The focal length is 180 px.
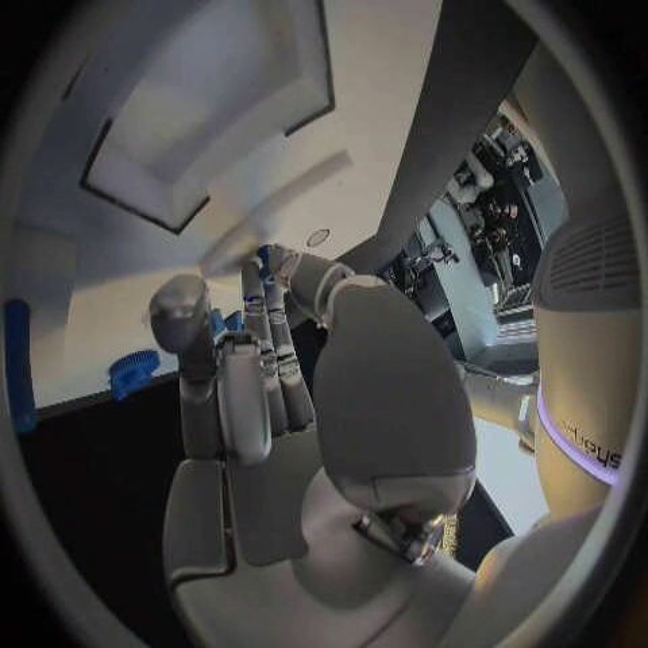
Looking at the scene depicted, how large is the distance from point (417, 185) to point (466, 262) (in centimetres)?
302.8

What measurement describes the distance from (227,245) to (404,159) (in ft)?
0.476

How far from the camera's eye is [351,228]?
183 mm

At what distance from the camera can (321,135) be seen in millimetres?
68

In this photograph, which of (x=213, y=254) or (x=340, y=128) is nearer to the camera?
(x=340, y=128)

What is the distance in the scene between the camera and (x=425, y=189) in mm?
189

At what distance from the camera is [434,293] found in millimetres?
1293

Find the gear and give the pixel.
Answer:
[132, 371]

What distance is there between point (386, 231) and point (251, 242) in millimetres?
231

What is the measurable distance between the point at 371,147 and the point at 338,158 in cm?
2.4

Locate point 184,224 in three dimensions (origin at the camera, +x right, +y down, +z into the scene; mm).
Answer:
(-48, -28, 51)

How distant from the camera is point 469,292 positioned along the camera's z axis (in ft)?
7.395

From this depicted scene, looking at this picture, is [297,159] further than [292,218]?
No

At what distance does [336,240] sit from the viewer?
189 millimetres

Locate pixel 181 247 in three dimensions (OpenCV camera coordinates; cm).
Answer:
(-7.4, -3.3, 7.8)

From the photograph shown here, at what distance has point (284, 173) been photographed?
7.8 centimetres

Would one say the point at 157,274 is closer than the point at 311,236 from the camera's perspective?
Yes

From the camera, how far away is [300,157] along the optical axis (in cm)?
7.4
